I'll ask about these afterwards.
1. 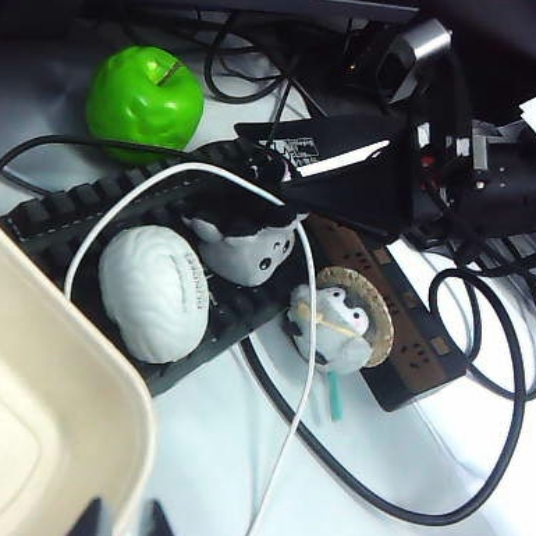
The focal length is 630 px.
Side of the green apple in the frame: left.
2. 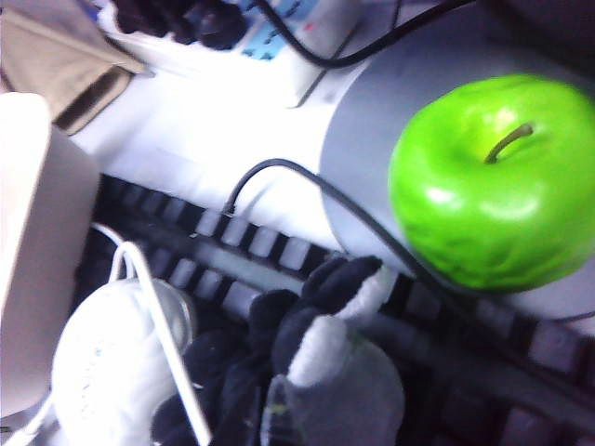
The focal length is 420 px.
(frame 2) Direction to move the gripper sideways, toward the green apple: right.
